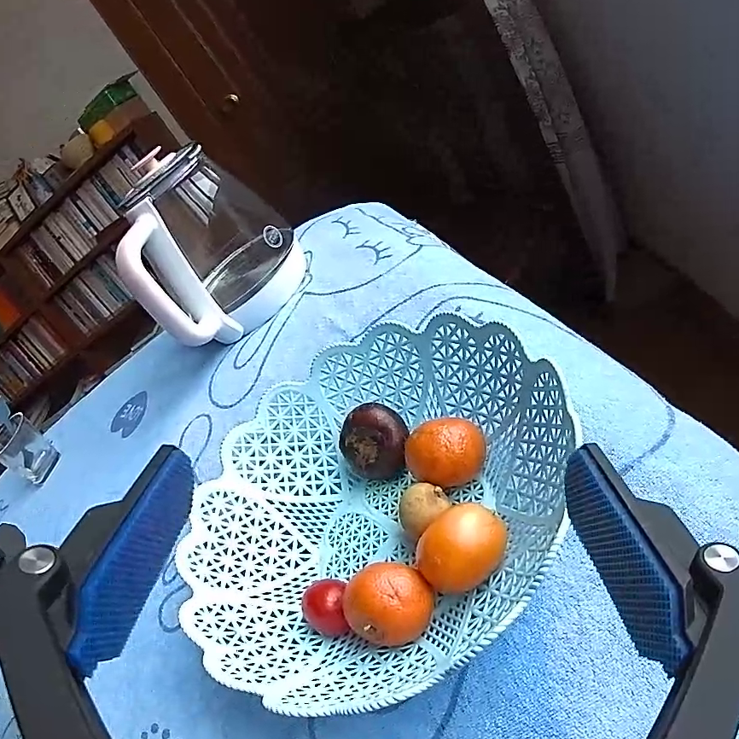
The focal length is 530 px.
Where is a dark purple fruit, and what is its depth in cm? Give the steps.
Pixel: (372, 439)
Edge pixels: (368, 478), (377, 402)
Apparent size = √((377 - 368)² + (478 - 402)²) = 77 px
Physical size ≈ 4.2 cm
Distance from the camera = focal length × physical size / apparent size = 530 × 4.2 / 77 = 28.9 cm
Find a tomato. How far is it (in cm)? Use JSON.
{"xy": [325, 616], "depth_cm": 21.0}
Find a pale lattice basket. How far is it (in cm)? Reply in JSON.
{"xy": [287, 516], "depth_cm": 28.6}
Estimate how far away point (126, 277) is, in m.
0.43
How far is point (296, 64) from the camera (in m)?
1.72
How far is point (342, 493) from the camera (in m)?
0.29
